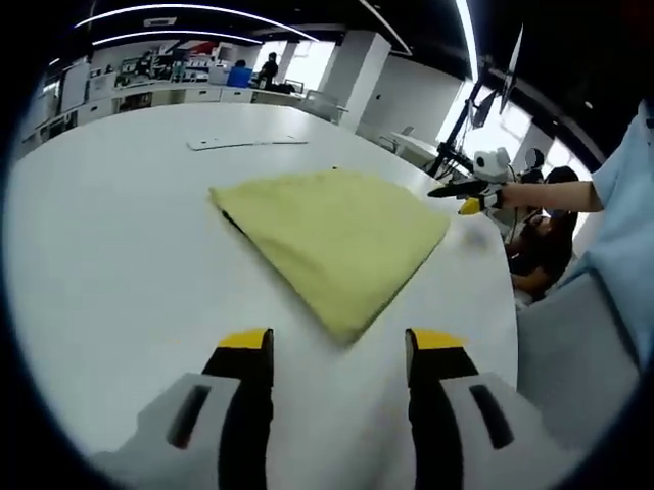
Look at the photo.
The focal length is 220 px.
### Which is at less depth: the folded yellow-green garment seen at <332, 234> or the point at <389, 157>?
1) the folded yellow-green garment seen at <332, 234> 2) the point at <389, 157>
1) the folded yellow-green garment seen at <332, 234>

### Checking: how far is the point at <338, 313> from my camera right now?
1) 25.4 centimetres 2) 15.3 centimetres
2) 15.3 centimetres

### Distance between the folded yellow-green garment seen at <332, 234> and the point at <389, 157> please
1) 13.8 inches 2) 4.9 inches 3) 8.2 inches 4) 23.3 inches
4) 23.3 inches

